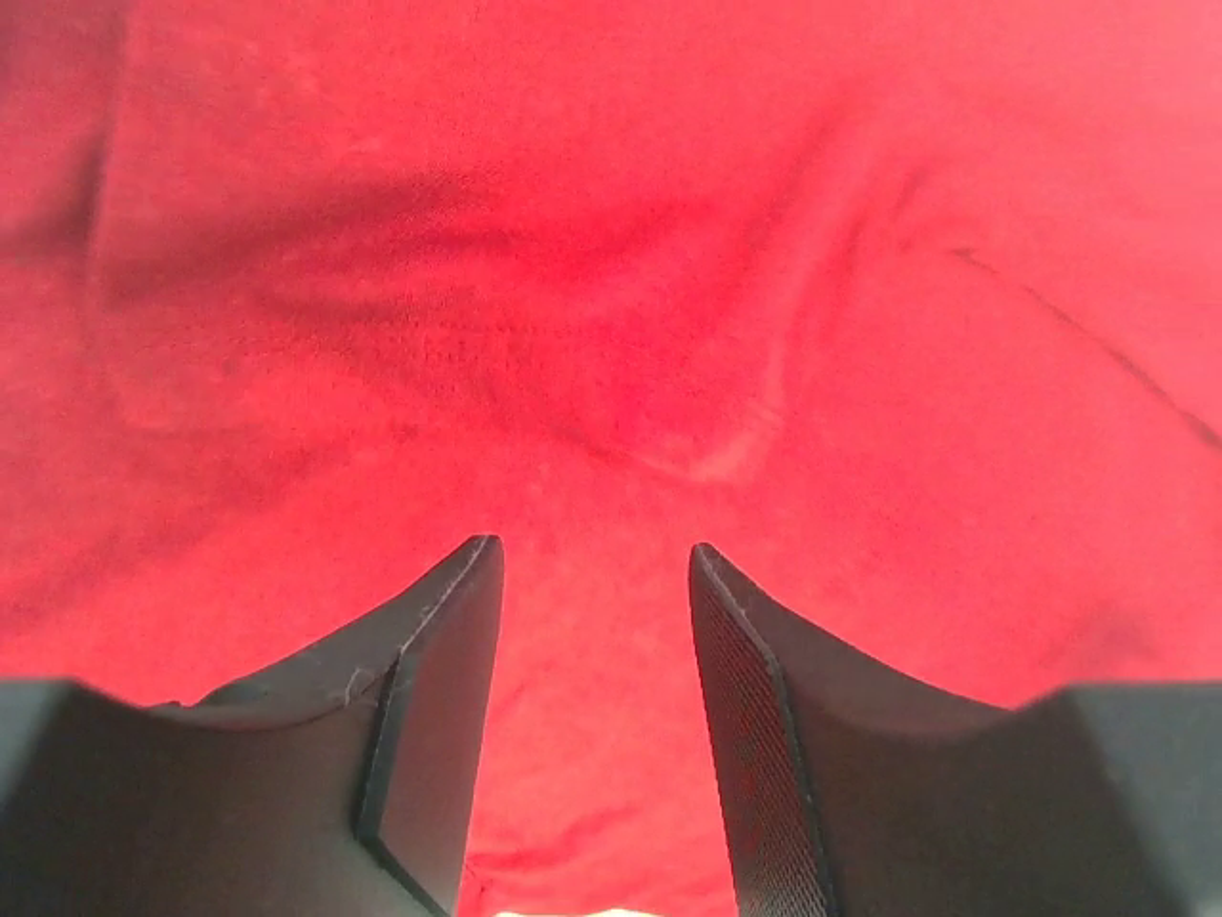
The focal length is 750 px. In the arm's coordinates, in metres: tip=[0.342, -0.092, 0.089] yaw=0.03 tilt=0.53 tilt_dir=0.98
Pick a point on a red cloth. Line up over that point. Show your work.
Red cloth: pixel (833, 291)
Where the gripper would land: (514, 432)
Error right in the picture ≈ 0.093 m
Error up in the picture ≈ 0.033 m
Picture right, in the arm's axes = (cos(yaw), sin(yaw)) = (cos(0.03), sin(0.03)) = (1.000, 0.030)
Picture up, in the arm's axes = (-sin(yaw), cos(yaw)) = (-0.030, 1.000)
Move = error right × picture right + error up × picture up = 0.093 × (1.000, 0.030) + 0.033 × (-0.030, 1.000) = (0.092, 0.036) m
New position = tip + move = (0.342, -0.092) + (0.092, 0.036) = (0.434, -0.056) m
Distance to move = √(0.092² + 0.036²) = 0.099 m
Lined up before the move (within 0.02 m)? 0.099 ≥ 0.02, so no
